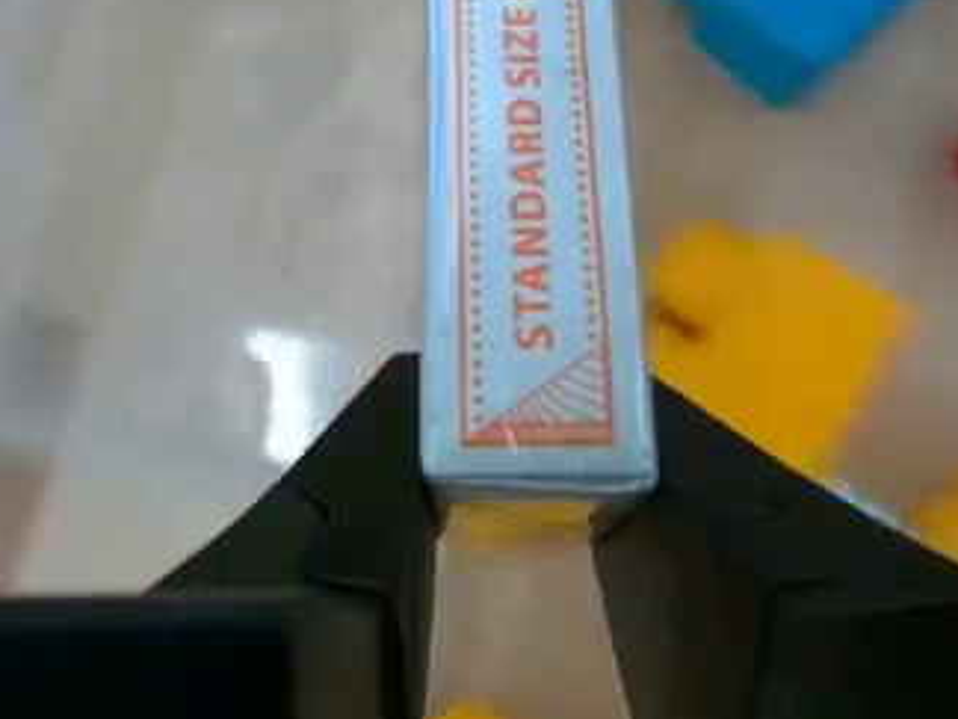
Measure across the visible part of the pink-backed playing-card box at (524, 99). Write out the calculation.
Actual size ≈ 1.7 cm
Endpoints: (433, 99), (619, 99)
Size in the image = 619 − 433 = 186 px
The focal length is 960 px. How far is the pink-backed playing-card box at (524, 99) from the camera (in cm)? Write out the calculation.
Distance = focal length × actual size ÷ size in the image = 960 × 1.7 ÷ 186 = 8.8 cm
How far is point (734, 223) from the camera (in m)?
0.273
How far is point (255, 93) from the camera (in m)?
0.298
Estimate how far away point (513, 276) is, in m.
0.079
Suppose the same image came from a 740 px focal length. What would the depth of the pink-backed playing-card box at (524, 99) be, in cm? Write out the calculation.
Distance = focal length × actual size ÷ size in the image = 740 × 1.7 ÷ 186 = 6.8 cm
